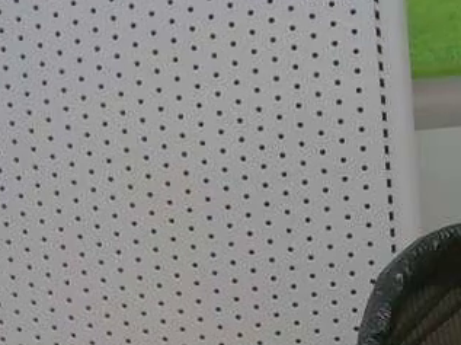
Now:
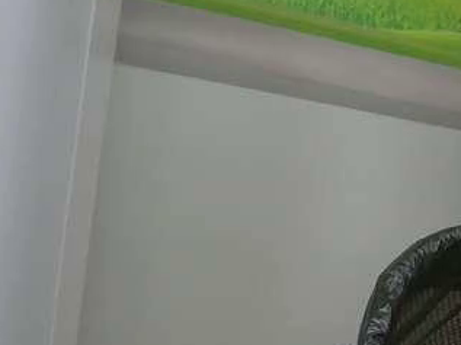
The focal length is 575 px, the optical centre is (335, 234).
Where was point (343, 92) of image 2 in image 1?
out of view
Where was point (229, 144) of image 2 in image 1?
out of view
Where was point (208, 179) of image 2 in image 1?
out of view
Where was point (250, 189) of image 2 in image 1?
out of view
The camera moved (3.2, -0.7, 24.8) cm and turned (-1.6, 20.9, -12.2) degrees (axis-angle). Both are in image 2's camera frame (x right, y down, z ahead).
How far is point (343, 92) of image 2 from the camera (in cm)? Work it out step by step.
In image 1: out of view, so can't triangulate
Estimated depth ≈ 78.3 cm
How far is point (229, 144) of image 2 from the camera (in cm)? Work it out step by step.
In image 1: out of view, so can't triangulate
Estimated depth ≈ 75.4 cm
